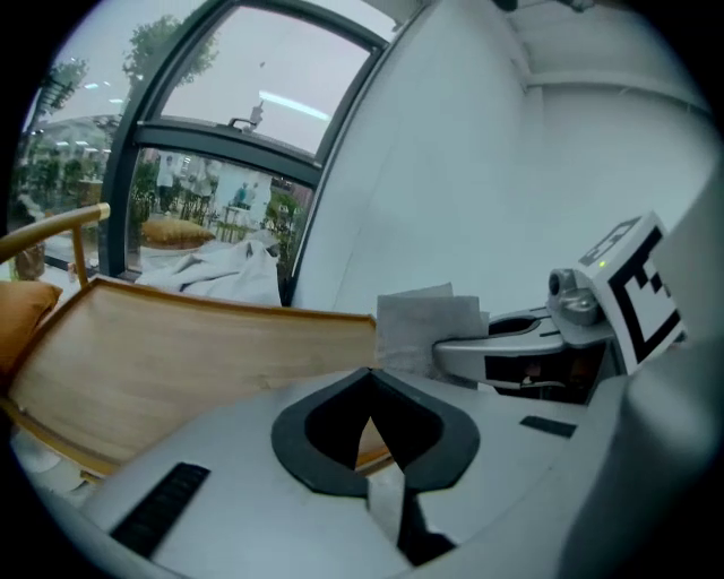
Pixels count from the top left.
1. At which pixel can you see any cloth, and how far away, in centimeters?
<425, 327>, 15 cm
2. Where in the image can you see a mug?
I don't see the mug anywhere in the frame.
